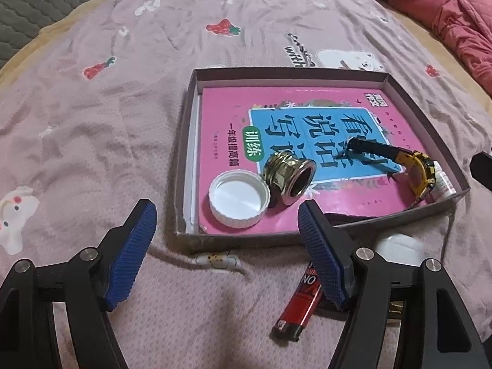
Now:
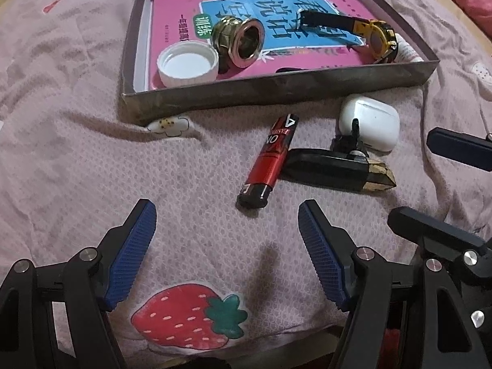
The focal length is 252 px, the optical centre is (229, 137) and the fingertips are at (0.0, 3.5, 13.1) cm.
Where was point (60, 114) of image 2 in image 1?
[102, 223]
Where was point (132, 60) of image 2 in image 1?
[182, 185]
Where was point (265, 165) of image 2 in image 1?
[300, 306]
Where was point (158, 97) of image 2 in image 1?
[210, 240]
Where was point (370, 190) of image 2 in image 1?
[386, 322]
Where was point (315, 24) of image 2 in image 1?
[361, 150]
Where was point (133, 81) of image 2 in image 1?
[183, 212]
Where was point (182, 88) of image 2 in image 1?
[235, 235]
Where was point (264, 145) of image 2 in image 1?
[301, 283]
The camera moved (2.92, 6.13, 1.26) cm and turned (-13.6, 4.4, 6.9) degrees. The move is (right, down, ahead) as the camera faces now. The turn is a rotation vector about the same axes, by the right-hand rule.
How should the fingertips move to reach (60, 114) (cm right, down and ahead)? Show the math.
In image 1: (102, 223)
Lens distortion: too large to triangulate
Depth by eye ≈ 17.9 cm
Right of the camera ≈ -14.5 cm
Down from the camera ≈ -2.0 cm
From the fingertips = (right, down, depth) − fingertips = (-14.5, -2.0, 17.9) − (0.0, 3.5, 13.1) = (-14.5, -5.5, 4.8) cm
Would closing now pinch that exact spot? no
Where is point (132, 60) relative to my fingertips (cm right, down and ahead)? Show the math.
In image 1: (182, 185)
Lens distortion: too large to triangulate
Depth by eye ≈ 20.1 cm
Right of the camera ≈ -8.4 cm
Down from the camera ≈ -6.7 cm
From the fingertips = (right, down, depth) − fingertips = (-8.4, -6.7, 20.1) − (0.0, 3.5, 13.1) = (-8.4, -10.2, 7.0) cm
Would closing now pinch that exact spot? no
